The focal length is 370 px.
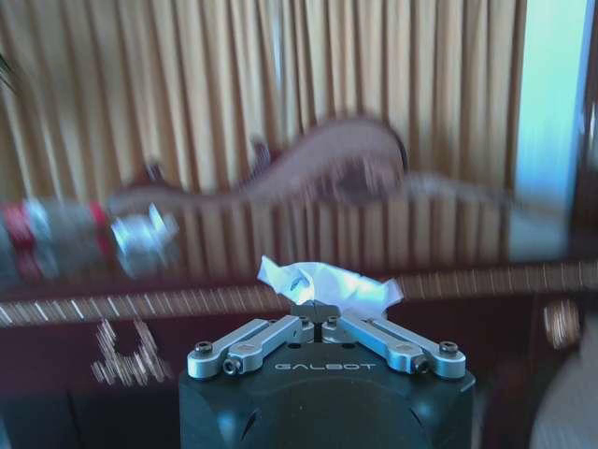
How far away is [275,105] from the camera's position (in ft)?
7.89

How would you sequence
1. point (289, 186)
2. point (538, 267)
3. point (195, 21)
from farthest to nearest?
1. point (195, 21)
2. point (289, 186)
3. point (538, 267)

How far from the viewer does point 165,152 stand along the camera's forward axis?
96.76 inches

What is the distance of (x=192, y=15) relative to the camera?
2.27m

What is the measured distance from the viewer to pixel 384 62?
2406 millimetres

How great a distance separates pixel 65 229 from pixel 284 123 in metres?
1.95

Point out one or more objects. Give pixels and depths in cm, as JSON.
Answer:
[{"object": "bottle", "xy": [65, 235], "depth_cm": 61.0}]

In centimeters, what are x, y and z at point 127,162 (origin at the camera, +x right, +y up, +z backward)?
(-113.9, 43.8, -247.6)

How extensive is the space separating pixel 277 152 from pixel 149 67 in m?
1.10

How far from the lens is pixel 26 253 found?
0.53 metres

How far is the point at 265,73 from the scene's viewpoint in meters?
2.36

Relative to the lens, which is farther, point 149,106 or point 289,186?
point 149,106

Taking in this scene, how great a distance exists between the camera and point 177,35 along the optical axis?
90.36 inches

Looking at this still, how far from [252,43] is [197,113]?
56.7 cm

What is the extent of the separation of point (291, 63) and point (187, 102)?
722 millimetres

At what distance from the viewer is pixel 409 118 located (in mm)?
2481

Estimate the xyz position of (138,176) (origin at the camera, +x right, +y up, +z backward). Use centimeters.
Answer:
(-84.1, 27.1, -196.1)

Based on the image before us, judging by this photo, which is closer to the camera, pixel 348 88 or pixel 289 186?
pixel 289 186
